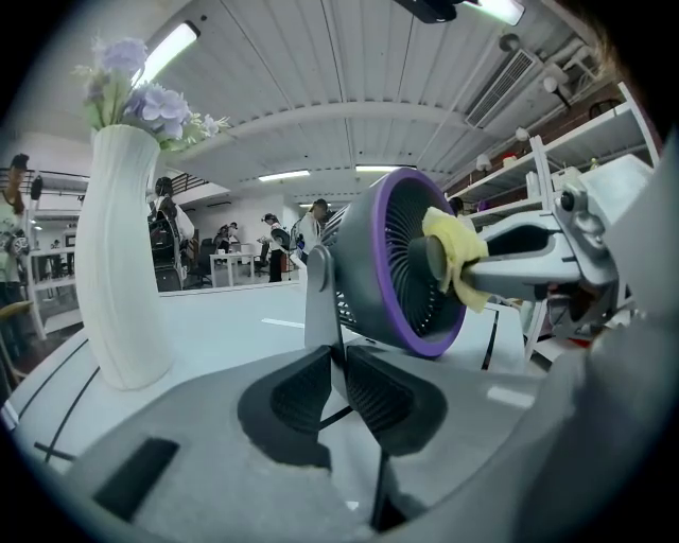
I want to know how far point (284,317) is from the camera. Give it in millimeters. About 270 mm.
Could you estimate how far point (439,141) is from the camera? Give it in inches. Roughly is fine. Looks like 87 in.
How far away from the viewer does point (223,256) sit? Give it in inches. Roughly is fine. I'd say 109 in.
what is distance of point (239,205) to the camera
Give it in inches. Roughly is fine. Point (239,205) sits about 169 in away.
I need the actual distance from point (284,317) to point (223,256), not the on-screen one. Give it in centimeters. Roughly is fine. My estimate is 336 cm.
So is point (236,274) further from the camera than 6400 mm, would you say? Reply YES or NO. NO
